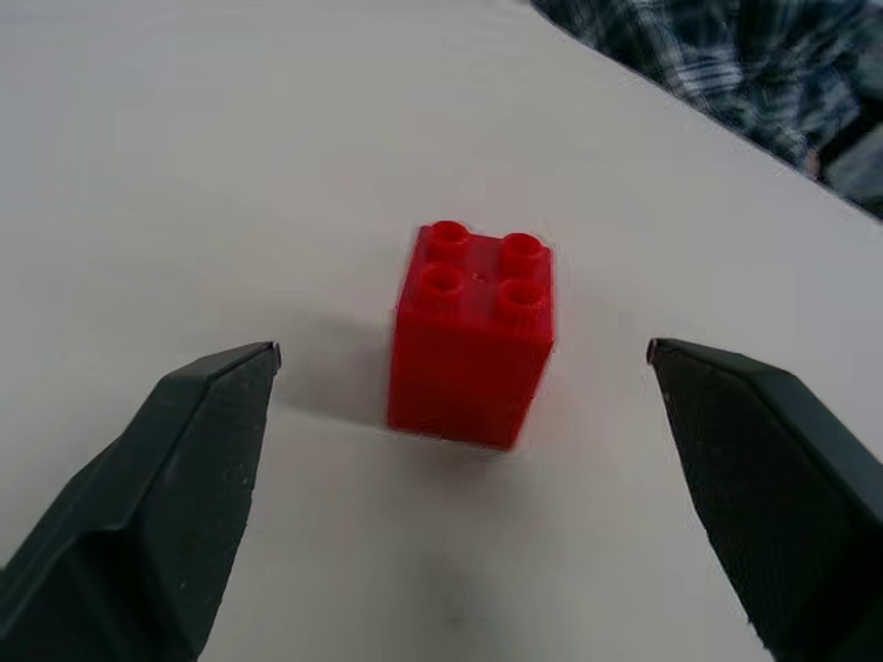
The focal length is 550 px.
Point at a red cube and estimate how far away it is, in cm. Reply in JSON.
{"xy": [475, 337], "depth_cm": 10.7}
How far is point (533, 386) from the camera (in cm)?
11.4
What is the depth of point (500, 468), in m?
0.128
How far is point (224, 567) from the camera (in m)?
0.074
